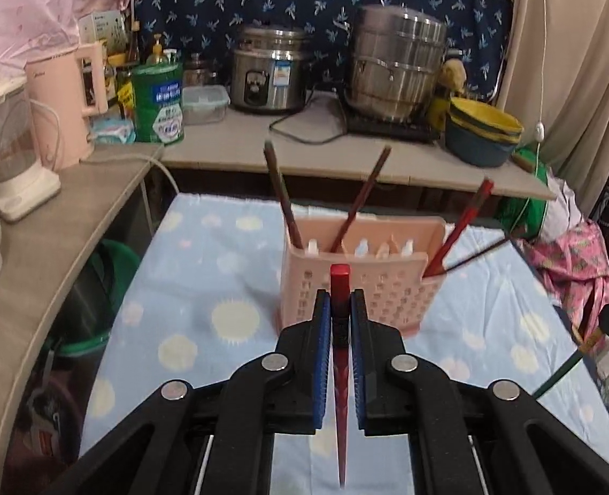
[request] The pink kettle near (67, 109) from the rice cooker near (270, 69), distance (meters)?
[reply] Just about 0.552 m.
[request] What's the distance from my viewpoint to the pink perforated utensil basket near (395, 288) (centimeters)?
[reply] Somewhere near 33.6 cm.
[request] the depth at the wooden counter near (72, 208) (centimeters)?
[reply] Estimated at 45.9 cm.
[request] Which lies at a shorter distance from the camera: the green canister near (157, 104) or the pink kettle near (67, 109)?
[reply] The pink kettle is in front.
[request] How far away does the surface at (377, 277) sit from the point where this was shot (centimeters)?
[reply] It's roughly 31.8 cm from the lens.
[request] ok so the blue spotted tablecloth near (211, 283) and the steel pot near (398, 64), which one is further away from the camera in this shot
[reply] Looks like the steel pot.
